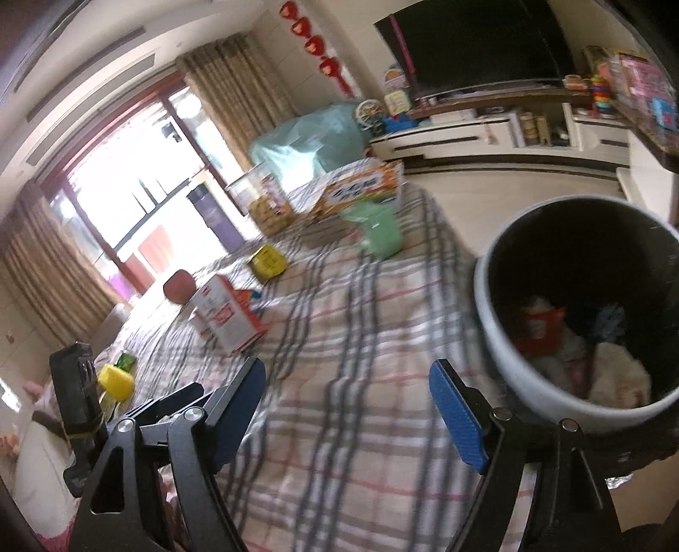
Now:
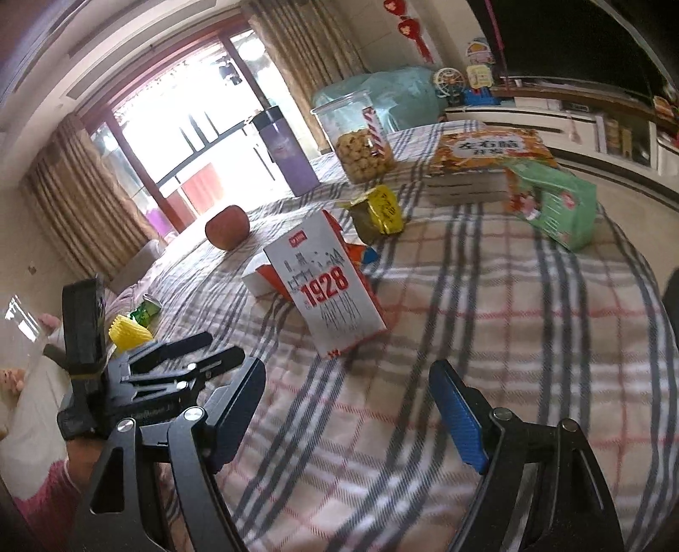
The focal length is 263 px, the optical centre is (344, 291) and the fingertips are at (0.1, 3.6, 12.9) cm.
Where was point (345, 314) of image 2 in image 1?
[236, 329]
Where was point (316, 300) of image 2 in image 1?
[220, 324]
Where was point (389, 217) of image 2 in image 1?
[271, 265]
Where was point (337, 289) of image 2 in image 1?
[229, 316]
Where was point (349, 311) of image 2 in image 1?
[237, 326]
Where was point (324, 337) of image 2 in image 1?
[228, 344]
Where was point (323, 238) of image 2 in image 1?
[218, 289]
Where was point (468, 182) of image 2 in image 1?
[328, 226]
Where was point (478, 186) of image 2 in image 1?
[335, 227]
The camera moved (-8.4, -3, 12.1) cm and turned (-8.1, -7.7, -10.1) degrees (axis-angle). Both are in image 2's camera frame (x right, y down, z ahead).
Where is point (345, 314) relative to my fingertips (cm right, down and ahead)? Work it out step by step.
Same point in image 1: (236, 329)
Lens distortion: too large to triangulate
Depth ≈ 16.0 cm
Right of the camera = (x − centre x) × depth ÷ focal length = (345 − 344) × 16.0 ÷ 263 = 0.1 cm
Down from the camera = (y − centre y) × depth ÷ focal length = (314 − 291) × 16.0 ÷ 263 = 1.4 cm
From the fingertips = (right, down, depth) − fingertips = (0.1, 1.4, 16.0) − (0.1, 3.6, 12.9) = (0.0, -2.2, 3.1) cm
Would the fingertips close on that exact spot? no
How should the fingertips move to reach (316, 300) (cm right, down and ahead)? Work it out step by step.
Same point in image 1: (220, 324)
Lens distortion: too large to triangulate
Depth ≈ 16.3 cm
Right of the camera = (x − centre x) × depth ÷ focal length = (316 − 344) × 16.3 ÷ 263 = -1.7 cm
Down from the camera = (y − centre y) × depth ÷ focal length = (300 − 291) × 16.3 ÷ 263 = 0.6 cm
From the fingertips = (right, down, depth) − fingertips = (-1.7, 0.6, 16.3) − (0.1, 3.6, 12.9) = (-1.8, -3.0, 3.4) cm
Would the fingertips close on that exact spot? no
